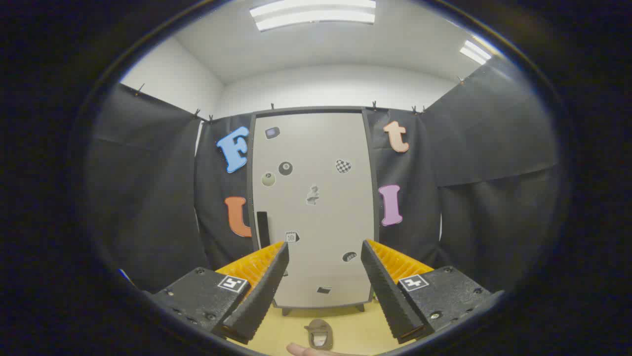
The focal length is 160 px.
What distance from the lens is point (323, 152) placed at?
46.4 cm

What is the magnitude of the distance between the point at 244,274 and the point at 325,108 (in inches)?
20.70

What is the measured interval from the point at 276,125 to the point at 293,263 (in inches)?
20.05

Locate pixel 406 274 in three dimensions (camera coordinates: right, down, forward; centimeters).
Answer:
(5.8, 7.3, 7.6)

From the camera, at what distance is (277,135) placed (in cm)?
46.8

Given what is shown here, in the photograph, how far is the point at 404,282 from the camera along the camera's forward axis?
0.209 feet

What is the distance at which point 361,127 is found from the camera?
0.47 m

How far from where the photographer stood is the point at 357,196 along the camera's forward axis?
17.72 inches

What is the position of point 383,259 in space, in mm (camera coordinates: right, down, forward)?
(52, 75, 107)

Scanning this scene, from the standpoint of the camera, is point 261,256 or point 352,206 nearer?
point 261,256

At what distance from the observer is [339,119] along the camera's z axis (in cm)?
47.6

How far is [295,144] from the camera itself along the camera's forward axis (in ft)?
1.53

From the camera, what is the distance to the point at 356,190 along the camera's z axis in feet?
1.48

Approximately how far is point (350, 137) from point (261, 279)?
46.8 cm

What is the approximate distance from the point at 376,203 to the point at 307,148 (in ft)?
0.91

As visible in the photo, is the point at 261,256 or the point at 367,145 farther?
the point at 367,145
